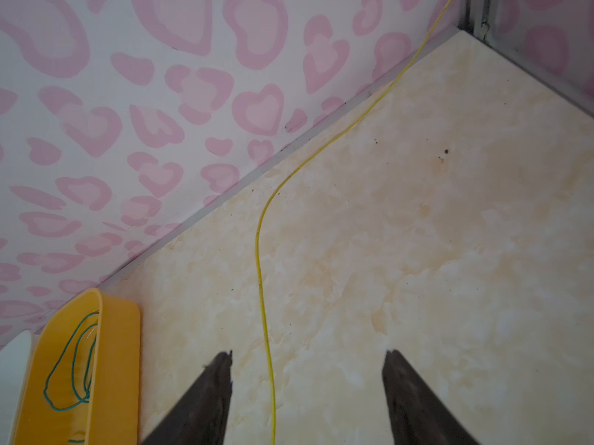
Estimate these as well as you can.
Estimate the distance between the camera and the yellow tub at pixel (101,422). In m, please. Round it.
0.28 meters
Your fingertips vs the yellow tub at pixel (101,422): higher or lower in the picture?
higher
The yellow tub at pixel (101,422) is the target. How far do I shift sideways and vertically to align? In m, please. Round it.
left by 0.23 meters; down by 0.22 meters
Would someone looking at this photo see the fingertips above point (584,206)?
no
